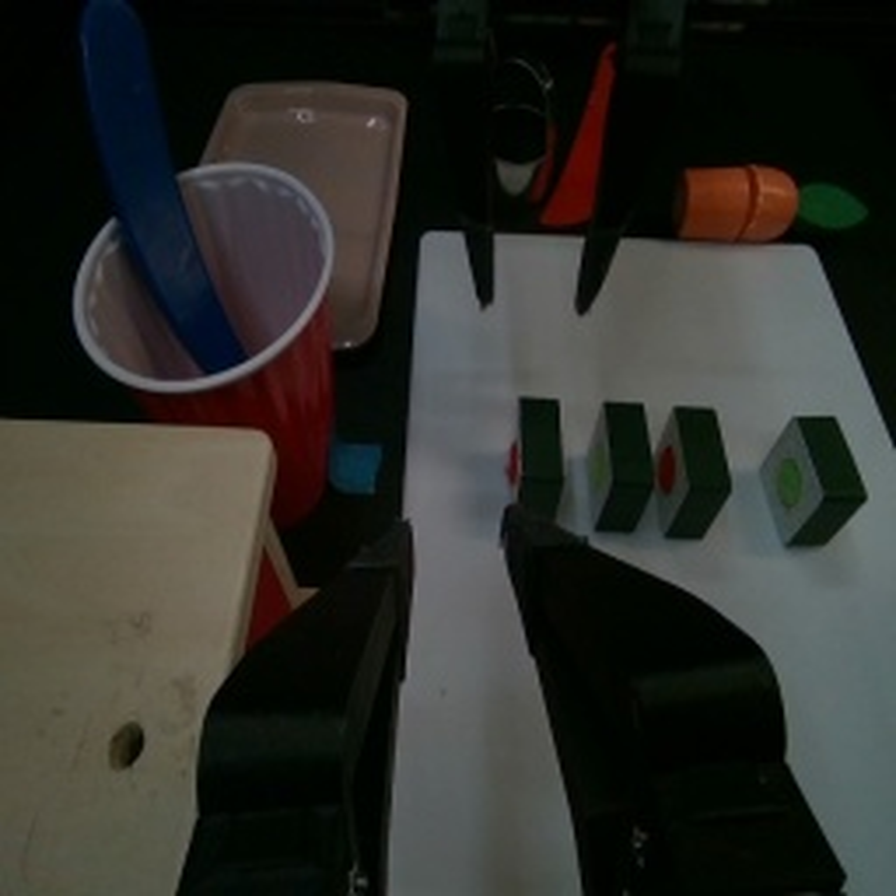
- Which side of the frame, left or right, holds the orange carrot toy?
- Right
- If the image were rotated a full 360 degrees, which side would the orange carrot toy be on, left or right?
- Right
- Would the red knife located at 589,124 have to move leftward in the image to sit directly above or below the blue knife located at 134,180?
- Yes
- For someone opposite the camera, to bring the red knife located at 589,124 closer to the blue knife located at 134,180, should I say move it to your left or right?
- Right
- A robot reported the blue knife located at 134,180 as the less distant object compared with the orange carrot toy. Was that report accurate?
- Yes
